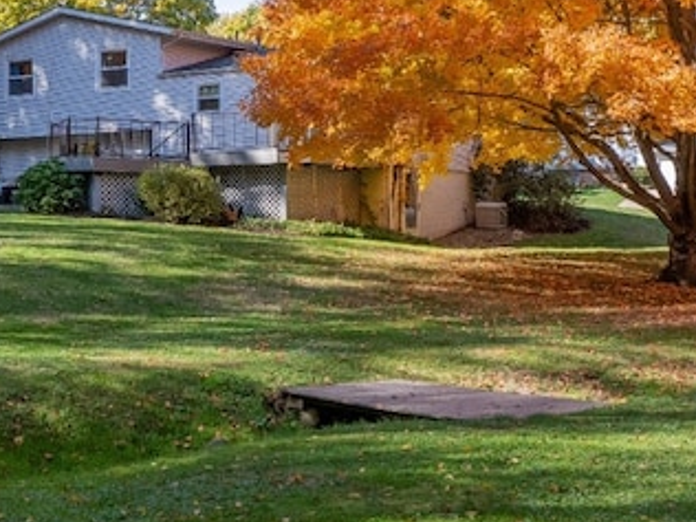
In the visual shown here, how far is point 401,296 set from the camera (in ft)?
61.1

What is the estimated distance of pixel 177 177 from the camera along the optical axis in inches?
1122

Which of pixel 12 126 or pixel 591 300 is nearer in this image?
pixel 591 300

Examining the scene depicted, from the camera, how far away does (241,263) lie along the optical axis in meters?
21.1

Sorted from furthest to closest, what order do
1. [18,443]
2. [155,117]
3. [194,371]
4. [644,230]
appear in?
[644,230]
[155,117]
[194,371]
[18,443]

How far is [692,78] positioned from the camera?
15551mm

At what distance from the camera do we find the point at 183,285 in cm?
1847

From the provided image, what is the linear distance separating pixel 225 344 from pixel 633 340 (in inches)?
205

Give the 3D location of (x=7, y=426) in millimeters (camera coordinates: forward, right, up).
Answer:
(9323, -2767, -1344)

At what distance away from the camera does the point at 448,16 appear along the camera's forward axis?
54.6ft

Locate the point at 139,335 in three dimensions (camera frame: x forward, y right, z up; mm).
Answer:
(13751, -2487, -897)

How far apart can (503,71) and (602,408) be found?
7.64 m

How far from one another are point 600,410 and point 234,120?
22.9m

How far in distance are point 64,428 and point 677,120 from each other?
374 inches

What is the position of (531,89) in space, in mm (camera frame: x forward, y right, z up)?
(16509, 2612, 2435)

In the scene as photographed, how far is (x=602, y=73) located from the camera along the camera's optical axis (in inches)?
613

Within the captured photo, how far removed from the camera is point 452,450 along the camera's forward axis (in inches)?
310

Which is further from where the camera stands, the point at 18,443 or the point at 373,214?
the point at 373,214

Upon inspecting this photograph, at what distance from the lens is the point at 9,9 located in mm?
43371

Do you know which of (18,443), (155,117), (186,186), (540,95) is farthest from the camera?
(155,117)

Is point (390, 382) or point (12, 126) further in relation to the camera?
point (12, 126)

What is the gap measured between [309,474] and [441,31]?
32.5 ft

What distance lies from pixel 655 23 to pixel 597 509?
1484 cm
